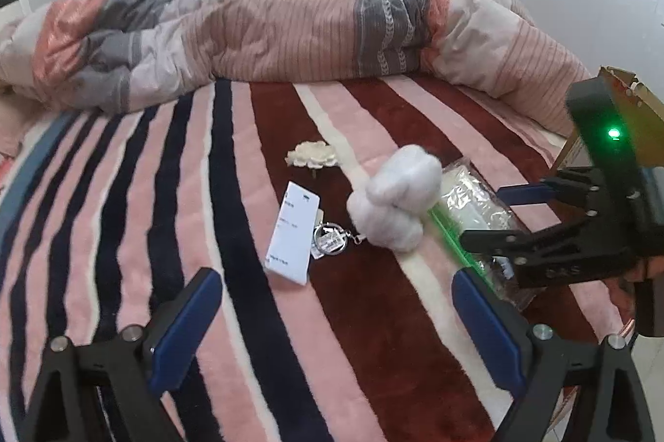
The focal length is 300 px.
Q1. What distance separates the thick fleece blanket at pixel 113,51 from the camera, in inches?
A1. 15

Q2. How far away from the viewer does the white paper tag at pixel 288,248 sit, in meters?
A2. 0.23

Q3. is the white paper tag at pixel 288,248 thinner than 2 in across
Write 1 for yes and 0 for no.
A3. 1

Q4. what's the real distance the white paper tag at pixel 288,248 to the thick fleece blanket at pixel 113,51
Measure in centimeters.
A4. 51

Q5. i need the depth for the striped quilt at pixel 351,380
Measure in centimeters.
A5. 18

